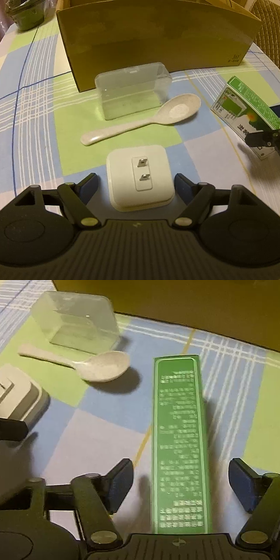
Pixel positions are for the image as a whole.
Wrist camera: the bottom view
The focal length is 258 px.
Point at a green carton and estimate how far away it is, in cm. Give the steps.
Location: (179, 439)
Opposite edges: (151, 446), (207, 444)
Span in the image = sqrt((207 - 151)^2 + (446 - 444)^2) = 56 px
Actual span ≈ 2.7 cm
Depth = focal length * actual span / span in the image = 258 * 2.7 / 56 = 12.4 cm
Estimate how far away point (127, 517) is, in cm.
17.4
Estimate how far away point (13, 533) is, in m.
0.051
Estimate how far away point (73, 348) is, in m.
0.247
